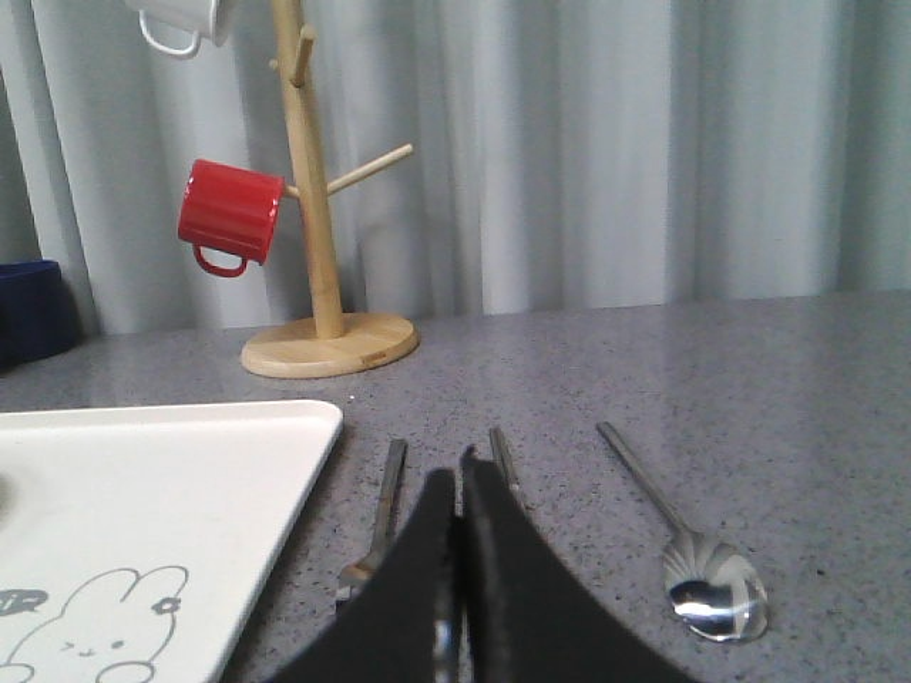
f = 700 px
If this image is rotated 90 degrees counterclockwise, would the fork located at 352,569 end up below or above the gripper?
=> below
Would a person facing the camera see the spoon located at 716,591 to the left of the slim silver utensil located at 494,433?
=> yes
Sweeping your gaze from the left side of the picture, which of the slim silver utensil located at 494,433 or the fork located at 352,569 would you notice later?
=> the slim silver utensil
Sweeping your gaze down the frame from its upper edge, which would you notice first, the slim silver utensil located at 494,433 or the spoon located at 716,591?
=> the slim silver utensil
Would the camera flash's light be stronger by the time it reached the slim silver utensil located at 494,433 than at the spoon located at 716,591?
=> no
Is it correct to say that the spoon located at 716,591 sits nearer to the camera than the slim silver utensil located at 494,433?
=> yes
